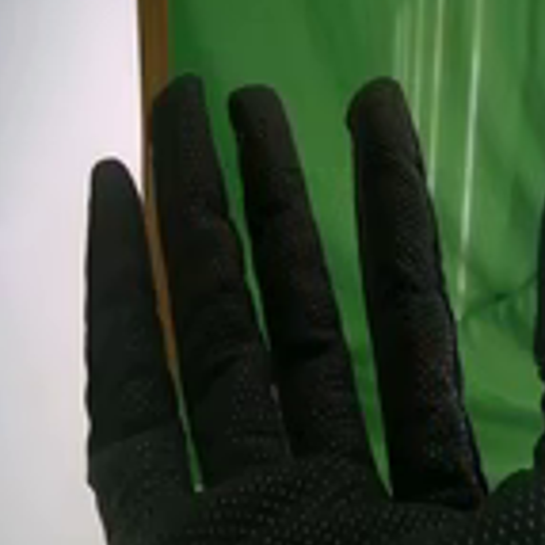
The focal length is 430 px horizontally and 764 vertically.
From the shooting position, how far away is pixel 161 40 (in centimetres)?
45.5

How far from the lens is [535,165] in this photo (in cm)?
51.4

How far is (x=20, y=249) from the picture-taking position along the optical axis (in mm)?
275

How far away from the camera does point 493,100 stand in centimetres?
50.9

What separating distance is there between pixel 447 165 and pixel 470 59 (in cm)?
7.8

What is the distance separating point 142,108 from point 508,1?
16.70 inches

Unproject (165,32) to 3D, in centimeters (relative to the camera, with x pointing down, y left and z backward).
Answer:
(-14.4, 11.3, -46.1)

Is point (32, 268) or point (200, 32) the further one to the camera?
point (200, 32)

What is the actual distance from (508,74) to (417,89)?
11.4 centimetres

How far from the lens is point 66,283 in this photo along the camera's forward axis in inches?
12.58

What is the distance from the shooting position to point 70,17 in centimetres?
31.2

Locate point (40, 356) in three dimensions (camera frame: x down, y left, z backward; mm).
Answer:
(30, 151, -296)

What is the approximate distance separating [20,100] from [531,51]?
0.528 metres

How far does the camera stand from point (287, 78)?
0.493 meters

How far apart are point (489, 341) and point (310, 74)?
31.7cm

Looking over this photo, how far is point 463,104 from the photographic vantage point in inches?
20.15

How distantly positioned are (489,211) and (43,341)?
0.494m

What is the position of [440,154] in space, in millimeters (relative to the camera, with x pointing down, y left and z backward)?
(-84, -212, -526)

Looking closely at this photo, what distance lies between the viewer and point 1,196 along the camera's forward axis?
26.0cm
